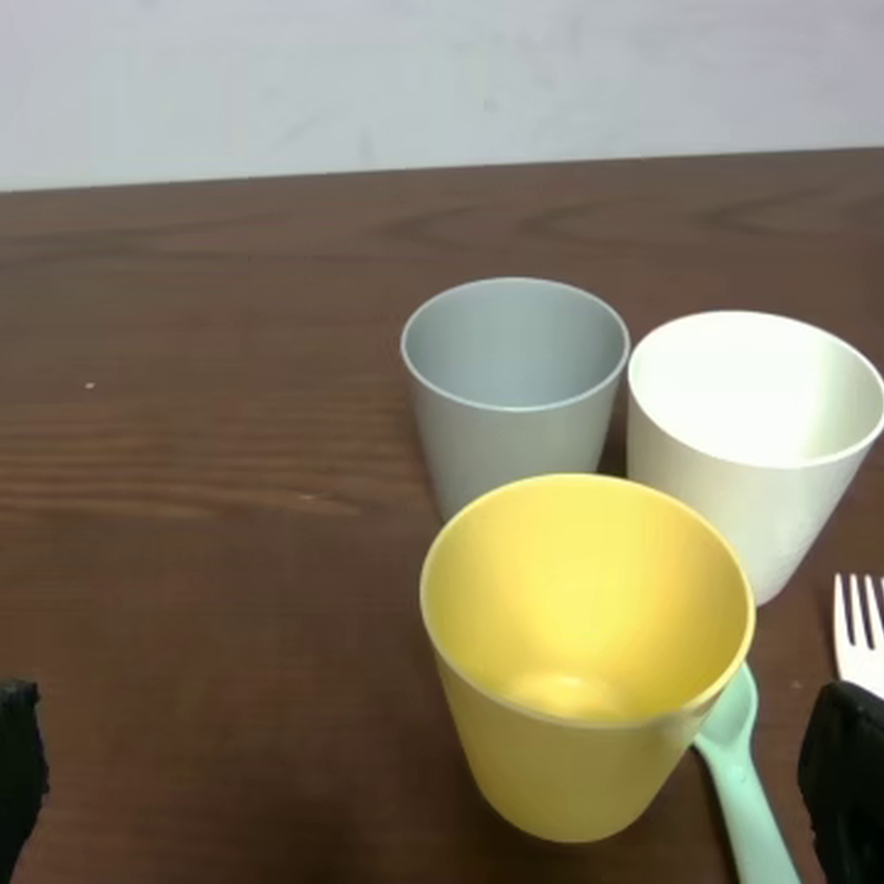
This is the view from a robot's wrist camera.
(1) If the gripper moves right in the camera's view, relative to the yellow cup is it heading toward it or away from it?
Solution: toward it
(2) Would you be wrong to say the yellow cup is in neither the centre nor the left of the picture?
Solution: no
